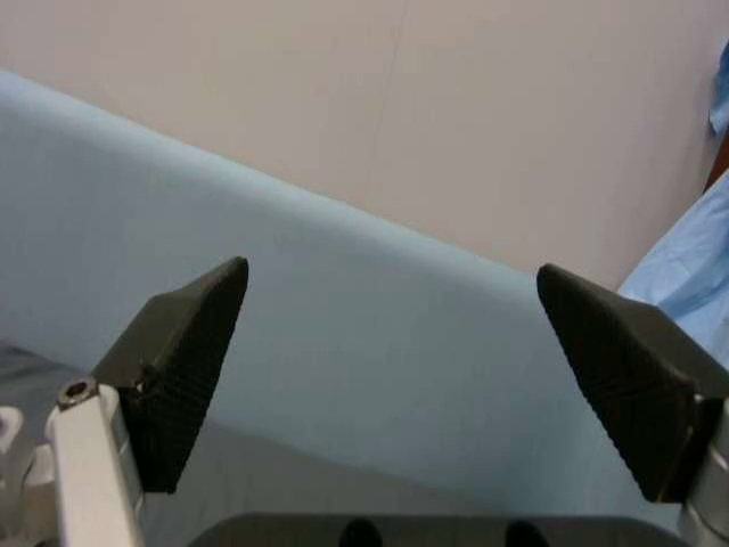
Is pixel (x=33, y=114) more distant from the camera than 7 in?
Yes.
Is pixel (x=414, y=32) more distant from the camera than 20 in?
Yes.
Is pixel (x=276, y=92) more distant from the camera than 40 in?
No.
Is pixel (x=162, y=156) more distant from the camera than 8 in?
Yes.
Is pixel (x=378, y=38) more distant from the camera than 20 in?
Yes.
